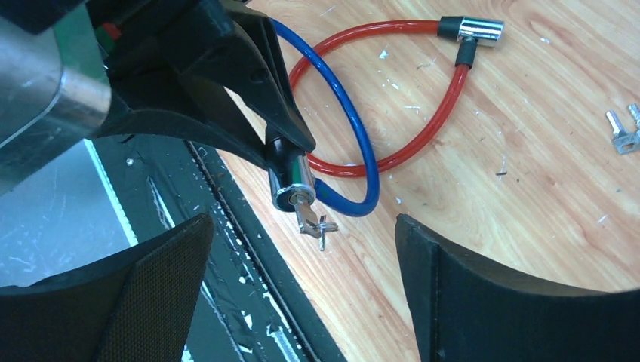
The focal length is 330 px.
Operator: how much left or right till im lined up with the key located at [625, 141]
In centimeters, please.
Robot: 28.2cm right
Operator: Say the depth of the key located at [625, 141]. In centimeters, please.
Robot: 28.9cm
